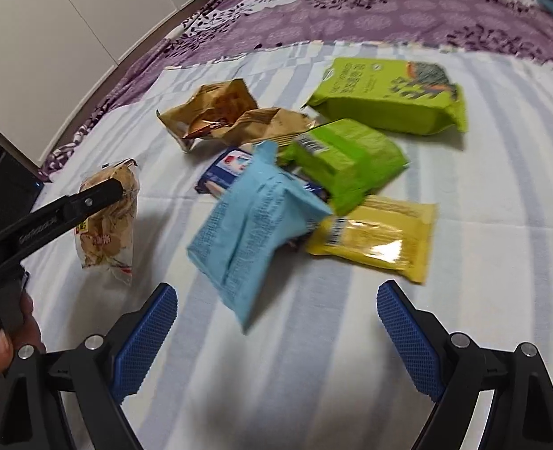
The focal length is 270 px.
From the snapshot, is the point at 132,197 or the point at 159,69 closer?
the point at 132,197

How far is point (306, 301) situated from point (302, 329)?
0.02 m

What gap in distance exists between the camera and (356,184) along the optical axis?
17.3 centimetres

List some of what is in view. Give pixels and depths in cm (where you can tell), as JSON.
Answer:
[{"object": "small green packet", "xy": [345, 160], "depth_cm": 17.2}, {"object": "striped sheet", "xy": [522, 191]}, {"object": "blue biscuit pack", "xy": [229, 169], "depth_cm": 22.9}, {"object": "light blue packet", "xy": [253, 222], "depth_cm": 15.7}, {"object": "large green bag", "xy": [393, 102], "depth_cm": 18.6}, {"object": "yellow packet", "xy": [371, 239], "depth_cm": 16.5}]

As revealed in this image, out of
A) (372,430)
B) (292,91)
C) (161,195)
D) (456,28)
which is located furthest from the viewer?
(456,28)

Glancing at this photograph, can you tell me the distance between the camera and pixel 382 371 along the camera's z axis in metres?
0.13

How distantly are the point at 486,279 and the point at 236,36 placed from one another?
838 millimetres

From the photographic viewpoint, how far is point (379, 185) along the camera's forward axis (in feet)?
0.60

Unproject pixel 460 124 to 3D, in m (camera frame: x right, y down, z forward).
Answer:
(0.144, -0.076, 0.168)

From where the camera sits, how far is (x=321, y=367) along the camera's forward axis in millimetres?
144

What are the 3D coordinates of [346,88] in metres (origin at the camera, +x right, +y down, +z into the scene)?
(0.062, -0.120, 0.214)

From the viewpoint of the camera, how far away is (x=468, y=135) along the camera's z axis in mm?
189

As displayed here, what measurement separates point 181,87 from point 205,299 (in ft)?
1.85

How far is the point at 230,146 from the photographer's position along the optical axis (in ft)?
0.83

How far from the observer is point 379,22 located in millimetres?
483

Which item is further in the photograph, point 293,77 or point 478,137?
point 293,77

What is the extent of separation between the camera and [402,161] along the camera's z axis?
0.19 meters

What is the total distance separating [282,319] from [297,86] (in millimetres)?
285
